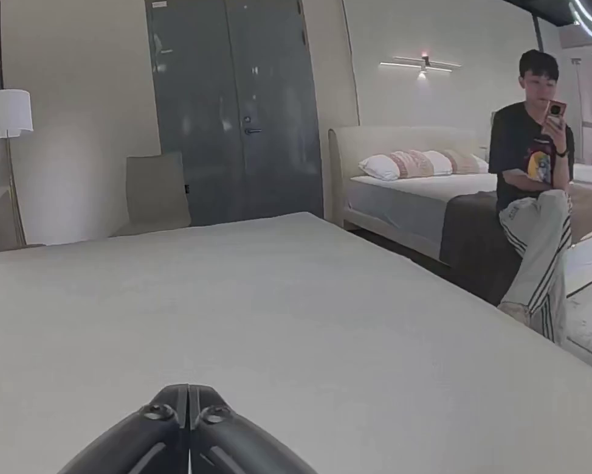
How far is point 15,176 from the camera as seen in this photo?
7.407ft

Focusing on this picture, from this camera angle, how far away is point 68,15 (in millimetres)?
2134

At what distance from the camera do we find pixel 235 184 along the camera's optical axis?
2996mm

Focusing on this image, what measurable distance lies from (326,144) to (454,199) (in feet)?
5.270

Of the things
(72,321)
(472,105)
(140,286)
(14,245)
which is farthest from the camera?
(472,105)

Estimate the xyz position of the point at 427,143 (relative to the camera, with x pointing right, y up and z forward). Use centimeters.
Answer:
(135.0, 89.7, 329.2)

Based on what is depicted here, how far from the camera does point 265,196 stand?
10.231 ft

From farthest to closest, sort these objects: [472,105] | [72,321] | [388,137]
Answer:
[472,105] > [388,137] > [72,321]

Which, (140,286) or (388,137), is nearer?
(140,286)

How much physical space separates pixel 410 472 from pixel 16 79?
345.0 centimetres

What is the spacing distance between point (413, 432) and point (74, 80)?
124.47 inches

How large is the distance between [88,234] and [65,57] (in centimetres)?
160.5

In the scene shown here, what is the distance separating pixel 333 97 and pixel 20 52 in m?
2.917

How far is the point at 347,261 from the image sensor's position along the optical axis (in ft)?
3.062

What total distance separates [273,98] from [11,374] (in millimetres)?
2956

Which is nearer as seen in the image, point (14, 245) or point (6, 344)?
point (6, 344)

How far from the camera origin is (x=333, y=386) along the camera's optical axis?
1.455 ft

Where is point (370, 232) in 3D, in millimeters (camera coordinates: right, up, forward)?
(631, 35, 2906)

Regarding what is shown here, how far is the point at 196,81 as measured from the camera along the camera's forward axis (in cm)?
268.0

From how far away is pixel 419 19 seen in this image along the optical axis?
3.273 metres

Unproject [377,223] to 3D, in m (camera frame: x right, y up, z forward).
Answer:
(0.635, 0.106, 2.675)

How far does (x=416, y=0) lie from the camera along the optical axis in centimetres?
322.0

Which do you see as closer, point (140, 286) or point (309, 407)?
point (309, 407)
